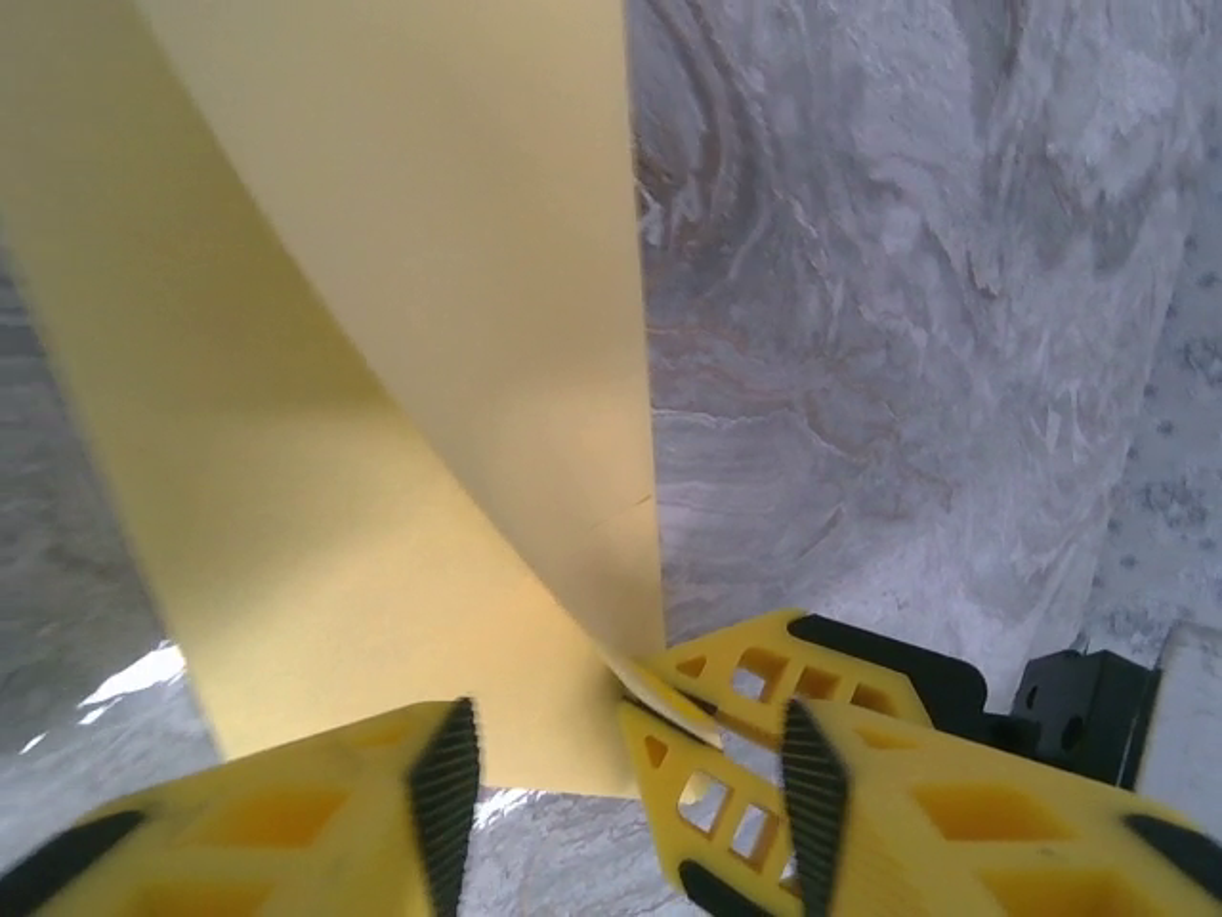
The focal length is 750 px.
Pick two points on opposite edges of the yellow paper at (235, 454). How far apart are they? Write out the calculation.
Actual size ≈ 3.7 cm
Opposite edges: (128, 532), (362, 363)
Size in pixels = √((362 − 128)² + (532 − 363)²) = 289 px
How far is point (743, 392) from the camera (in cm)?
18.1
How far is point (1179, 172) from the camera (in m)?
0.460
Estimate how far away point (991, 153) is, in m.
0.252
